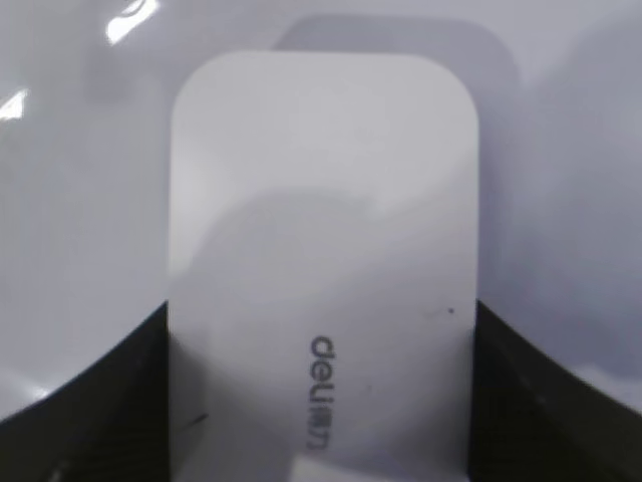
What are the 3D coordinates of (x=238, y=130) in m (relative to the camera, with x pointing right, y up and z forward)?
(-0.016, 0.017, 0.093)

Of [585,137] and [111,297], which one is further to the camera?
[111,297]

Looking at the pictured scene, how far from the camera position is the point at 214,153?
0.305 feet

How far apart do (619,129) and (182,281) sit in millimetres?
108

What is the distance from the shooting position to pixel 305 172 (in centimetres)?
9.4

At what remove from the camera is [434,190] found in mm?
95

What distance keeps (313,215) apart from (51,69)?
0.090m

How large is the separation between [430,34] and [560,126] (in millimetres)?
39

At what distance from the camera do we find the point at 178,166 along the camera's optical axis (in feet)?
0.304

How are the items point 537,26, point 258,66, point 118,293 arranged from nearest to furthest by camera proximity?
point 258,66 < point 537,26 < point 118,293

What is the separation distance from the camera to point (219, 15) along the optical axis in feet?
0.418

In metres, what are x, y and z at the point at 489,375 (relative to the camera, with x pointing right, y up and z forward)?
(0.030, -0.028, 0.091)

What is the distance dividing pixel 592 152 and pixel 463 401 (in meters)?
0.069

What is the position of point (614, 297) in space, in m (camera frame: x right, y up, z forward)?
(0.074, -0.019, 0.127)

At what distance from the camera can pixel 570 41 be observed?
120 millimetres

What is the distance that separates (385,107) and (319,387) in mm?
55

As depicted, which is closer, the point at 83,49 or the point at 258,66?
the point at 258,66

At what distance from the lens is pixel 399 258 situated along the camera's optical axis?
0.095 meters

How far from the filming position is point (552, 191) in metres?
0.123

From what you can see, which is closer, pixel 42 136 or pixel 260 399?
pixel 260 399

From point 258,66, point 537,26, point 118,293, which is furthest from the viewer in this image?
point 118,293

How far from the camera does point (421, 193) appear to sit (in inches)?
3.74
